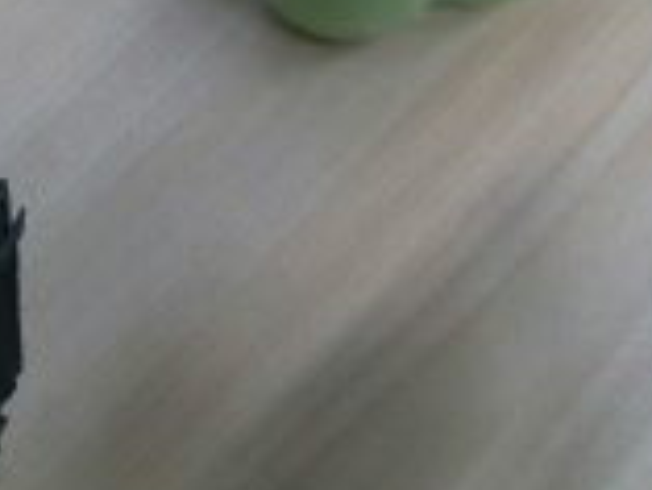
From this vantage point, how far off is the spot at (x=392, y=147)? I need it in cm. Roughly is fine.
14 cm or so.
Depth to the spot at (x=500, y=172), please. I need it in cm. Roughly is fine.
14 cm, roughly.
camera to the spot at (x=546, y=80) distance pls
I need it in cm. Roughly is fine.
About 14 cm from the camera.
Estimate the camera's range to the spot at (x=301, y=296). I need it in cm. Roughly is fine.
Maybe 13 cm.
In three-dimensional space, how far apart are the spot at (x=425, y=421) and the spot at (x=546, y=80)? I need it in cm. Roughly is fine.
roughly 6 cm
